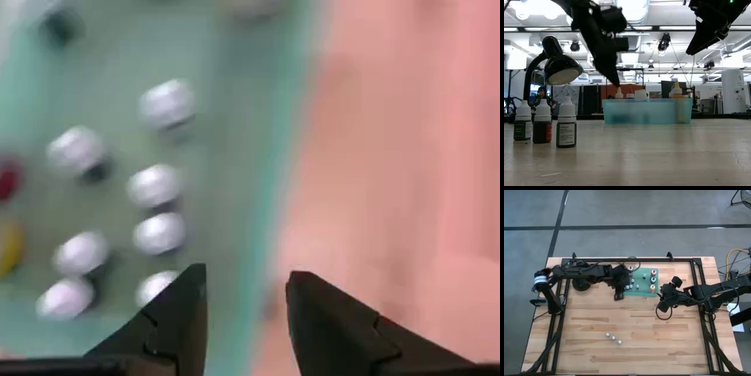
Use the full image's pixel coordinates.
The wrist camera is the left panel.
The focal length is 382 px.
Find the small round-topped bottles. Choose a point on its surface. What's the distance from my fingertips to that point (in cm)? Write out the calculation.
Where the fingertips would meet: pixel (252, 282), depth ≈ 11.0 cm
Small round-topped bottles: pixel (153, 231), depth ≈ 18.9 cm
Ahead = object depth - fingertip depth = 18.9 - 11.0 = 7.9 cm
Right of the fingertips ≈ -4.2 cm
Down from the fingertips ≈ -1.1 cm
Total distance = √(ahead² + right² + down²) = √(7.9² + (-4.2)² + (-1.1)²) = 9.0 cm
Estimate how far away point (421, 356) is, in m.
0.061
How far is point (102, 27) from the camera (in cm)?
22.6
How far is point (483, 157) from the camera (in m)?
0.217
